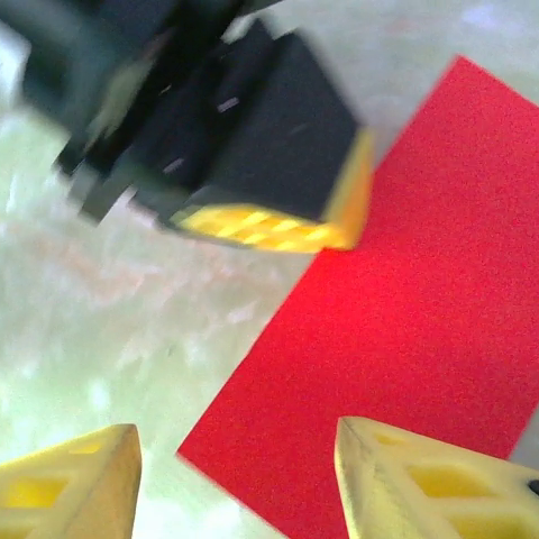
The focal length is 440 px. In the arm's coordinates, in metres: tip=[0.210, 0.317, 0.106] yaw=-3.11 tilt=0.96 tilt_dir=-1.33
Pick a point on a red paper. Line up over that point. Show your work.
Red paper: at (436, 330)
Spot straight below the gripper: (284, 461)
Gap right in the image ≈ 0.053 m
Gap up in the image ≈ 0.040 m
Image right, in the arm's axes = (cos(yaw), sin(yaw)) = (cos(-3.11), sin(-3.11)) = (-1.000, -0.032)
Image up, in the arm's axes = (-sin(yaw), cos(yaw)) = (0.032, -1.000)
Move = gap right × image right + gap up × image up = 0.053 × (-1.000, -0.032) + 0.040 × (0.032, -1.000) = (-0.052, -0.042) m
Goal = tip + move = (0.210, 0.317) + (-0.052, -0.042) = (0.158, 0.275) m
Distance to move = √((-0.052)² + (-0.042)²) = 0.067 m
Already lined up (within 0.02 m)? 0.067 ≥ 0.02, so no
